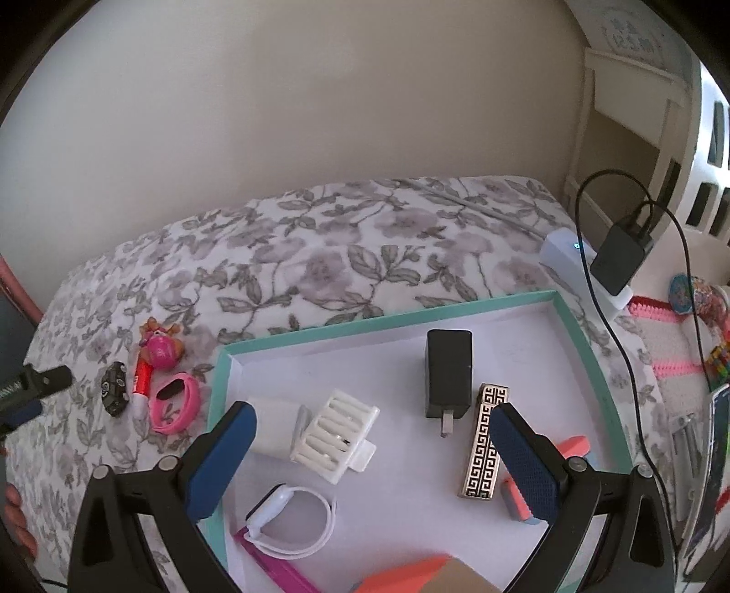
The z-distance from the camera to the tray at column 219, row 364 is 196 mm.
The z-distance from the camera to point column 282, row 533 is 144 mm.
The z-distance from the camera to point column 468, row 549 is 127 mm.
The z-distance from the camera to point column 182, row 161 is 370 mm.
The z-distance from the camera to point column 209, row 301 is 279 mm.
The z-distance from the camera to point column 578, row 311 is 221 mm.
